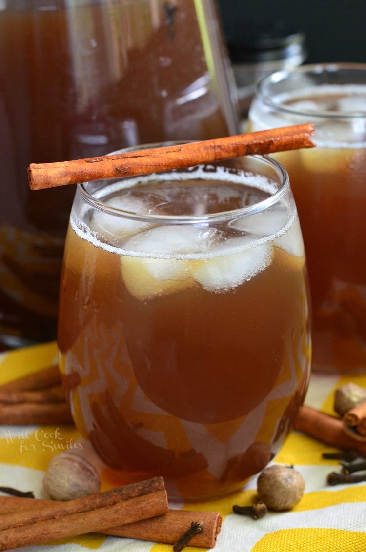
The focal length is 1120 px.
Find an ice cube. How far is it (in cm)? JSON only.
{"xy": [163, 260], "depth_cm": 37.1}
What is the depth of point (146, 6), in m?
0.46
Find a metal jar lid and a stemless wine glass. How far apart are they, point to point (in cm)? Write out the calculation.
Metal jar lid: pixel (265, 42), depth ≈ 73.6 cm
Stemless wine glass: pixel (185, 322), depth ≈ 37.2 cm
Offset across the image ≈ 17.7 cm
Depth offset = 73.6 - 37.2 = 36.4 cm
Distance = √(offset across the image² + depth offset²) = √(17.7² + 36.4²) = 40.5 cm
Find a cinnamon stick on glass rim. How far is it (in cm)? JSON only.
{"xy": [169, 156], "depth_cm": 39.7}
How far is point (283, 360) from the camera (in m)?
0.39
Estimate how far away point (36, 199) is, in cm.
48.1
